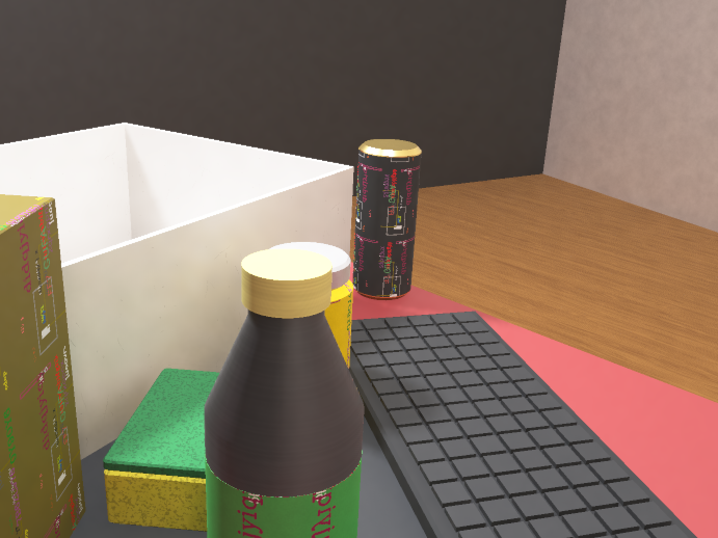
Operator: Which sits in front relative to the camera, the bottle at pixel [284, 438] or the can at pixel [386, 218]?
Robot: the bottle
Operator: Which is closer to where the photo was taken from, pixel [548, 513] or pixel [387, 209]?
Robot: pixel [548, 513]
Operator: how far away is pixel [312, 227] from the camera in this shot
Report lengths in metres.
Robot: about 0.613 m
Operator: I want to know how far the keyboard at pixel [513, 469] is from the camera. Report lengths in metres.
Robot: about 0.435 m
